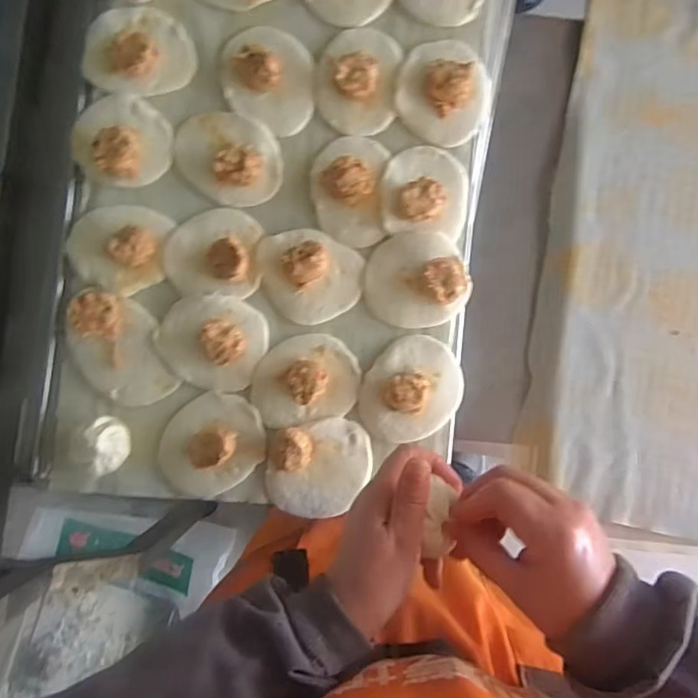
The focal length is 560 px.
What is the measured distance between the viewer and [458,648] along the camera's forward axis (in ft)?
1.130

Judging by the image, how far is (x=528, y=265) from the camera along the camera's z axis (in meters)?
0.630

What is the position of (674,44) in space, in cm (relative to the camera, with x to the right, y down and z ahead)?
(35.4, -33.1, 60.8)

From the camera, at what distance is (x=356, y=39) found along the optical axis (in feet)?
1.790

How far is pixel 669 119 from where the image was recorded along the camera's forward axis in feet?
1.980

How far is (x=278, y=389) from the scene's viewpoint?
54.0 cm

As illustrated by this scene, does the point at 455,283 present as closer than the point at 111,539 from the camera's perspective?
Yes

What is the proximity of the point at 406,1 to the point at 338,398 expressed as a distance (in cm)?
39.6

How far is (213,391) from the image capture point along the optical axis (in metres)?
0.537

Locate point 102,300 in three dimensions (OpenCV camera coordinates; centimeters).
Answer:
(-22.7, -4.5, 51.5)

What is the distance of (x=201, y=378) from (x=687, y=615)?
411mm

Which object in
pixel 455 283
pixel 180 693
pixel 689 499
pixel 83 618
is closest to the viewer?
pixel 180 693

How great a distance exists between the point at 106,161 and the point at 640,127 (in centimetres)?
55.3

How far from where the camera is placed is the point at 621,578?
1.064ft

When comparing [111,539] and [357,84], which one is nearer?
[357,84]

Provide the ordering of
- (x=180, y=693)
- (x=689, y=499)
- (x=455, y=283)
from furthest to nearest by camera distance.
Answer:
(x=689, y=499) > (x=455, y=283) > (x=180, y=693)

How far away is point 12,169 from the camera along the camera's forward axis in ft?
2.015

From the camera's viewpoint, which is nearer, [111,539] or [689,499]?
[689,499]

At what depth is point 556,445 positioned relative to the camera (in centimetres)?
58.1

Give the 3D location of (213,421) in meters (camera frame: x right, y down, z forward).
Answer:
(-0.130, 0.070, 0.539)

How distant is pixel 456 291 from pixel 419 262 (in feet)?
0.155

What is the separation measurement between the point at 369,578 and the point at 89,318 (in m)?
0.349

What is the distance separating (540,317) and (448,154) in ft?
0.663
